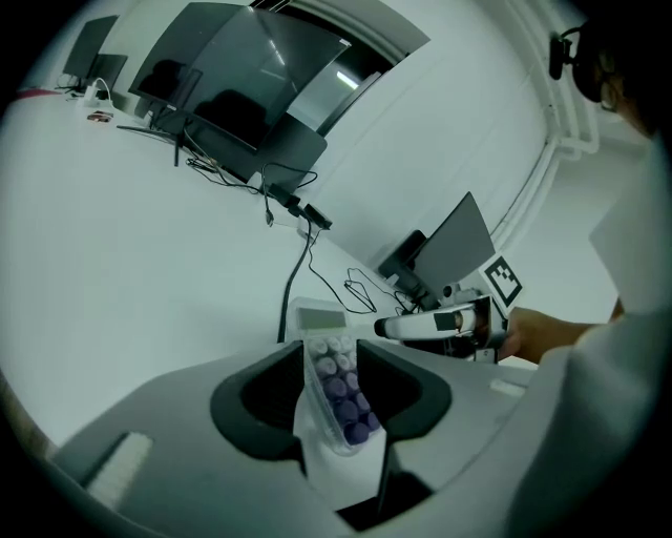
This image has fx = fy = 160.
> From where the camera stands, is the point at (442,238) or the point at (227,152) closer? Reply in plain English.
Closer: the point at (227,152)
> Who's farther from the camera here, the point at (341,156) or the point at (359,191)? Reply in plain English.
That's the point at (359,191).
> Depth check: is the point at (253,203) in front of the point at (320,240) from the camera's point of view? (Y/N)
Y.
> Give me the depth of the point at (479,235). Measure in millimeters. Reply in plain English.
Close to 503 mm.
